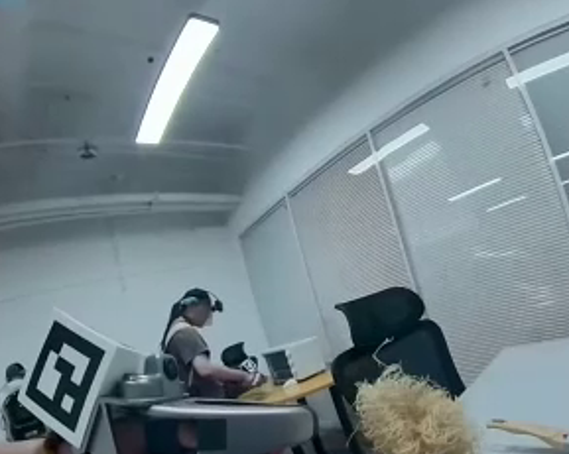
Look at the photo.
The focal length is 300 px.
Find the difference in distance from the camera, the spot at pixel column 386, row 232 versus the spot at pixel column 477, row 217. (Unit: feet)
1.7 ft

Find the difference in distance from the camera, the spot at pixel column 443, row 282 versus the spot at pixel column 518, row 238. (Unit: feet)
1.2 ft

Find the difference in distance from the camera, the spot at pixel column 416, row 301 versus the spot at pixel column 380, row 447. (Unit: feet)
2.7 ft

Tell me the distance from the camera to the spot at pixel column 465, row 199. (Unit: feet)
5.0 ft

